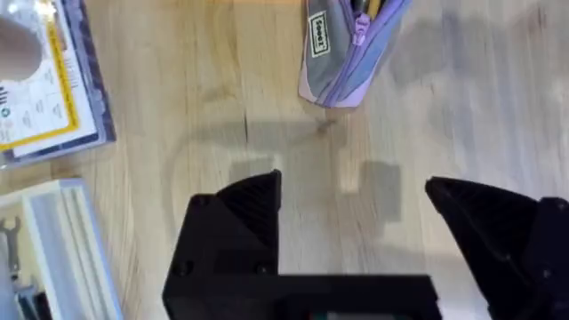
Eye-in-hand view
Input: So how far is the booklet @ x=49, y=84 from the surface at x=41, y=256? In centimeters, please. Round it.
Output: 18 cm
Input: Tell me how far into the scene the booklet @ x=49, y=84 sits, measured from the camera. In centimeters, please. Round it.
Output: 34 cm
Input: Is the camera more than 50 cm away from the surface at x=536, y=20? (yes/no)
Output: no
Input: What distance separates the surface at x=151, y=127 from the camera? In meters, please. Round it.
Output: 0.37 m
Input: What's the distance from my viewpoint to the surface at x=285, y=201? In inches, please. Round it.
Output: 14 in
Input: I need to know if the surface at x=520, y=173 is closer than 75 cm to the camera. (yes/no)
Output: yes
